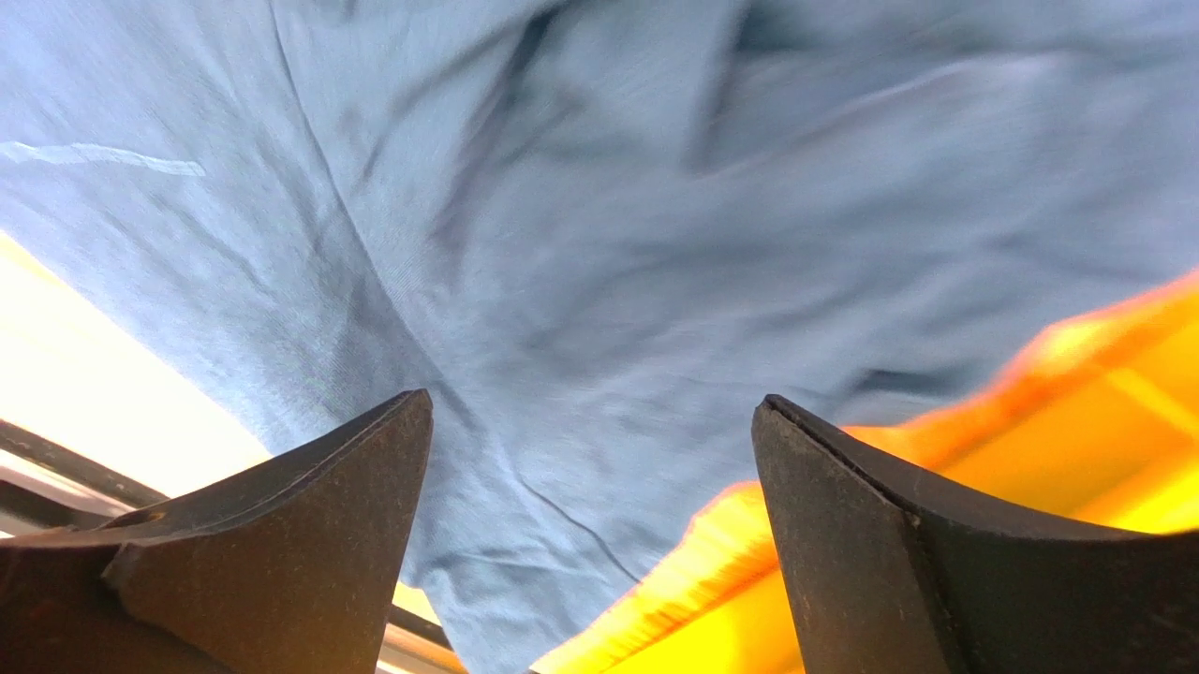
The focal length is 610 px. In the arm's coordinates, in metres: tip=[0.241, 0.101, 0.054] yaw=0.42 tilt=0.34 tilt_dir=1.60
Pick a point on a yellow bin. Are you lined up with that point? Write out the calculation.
Yellow bin: at (1097, 464)
Where the gripper would land: (571, 313)
Gap right in the picture ≈ 0.169 m
Gap up in the picture ≈ -0.049 m
Picture right, in the arm's axes = (cos(yaw), sin(yaw)) = (cos(0.42), sin(0.42)) = (0.913, 0.408)
Picture up, in the arm's axes = (-sin(yaw), cos(yaw)) = (-0.408, 0.913)
Move = gap right × picture right + gap up × picture up = 0.169 × (0.913, 0.408) + (-0.049) × (-0.408, 0.913) = (0.174, 0.024) m
Goal = tip + move = (0.241, 0.101) + (0.174, 0.024) = (0.415, 0.125) m
Length of the move = √(0.174² + 0.024²) = 0.176 m
Lined up (within 0.02 m)? 0.176 ≥ 0.02, so no
